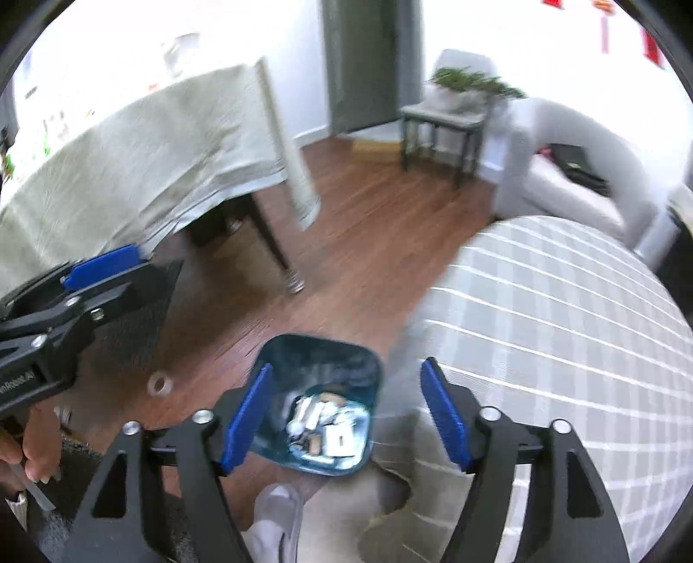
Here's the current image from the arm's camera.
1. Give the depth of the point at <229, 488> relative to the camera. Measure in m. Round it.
roughly 0.50 metres
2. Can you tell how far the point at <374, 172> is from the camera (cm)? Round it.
roughly 149 centimetres
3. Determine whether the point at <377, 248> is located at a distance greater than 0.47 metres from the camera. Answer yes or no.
yes
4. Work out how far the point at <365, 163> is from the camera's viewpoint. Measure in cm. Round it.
roughly 158 centimetres
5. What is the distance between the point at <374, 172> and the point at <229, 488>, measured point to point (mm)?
roughly 1652 millimetres
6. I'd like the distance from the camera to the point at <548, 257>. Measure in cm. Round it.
roughly 23 centimetres
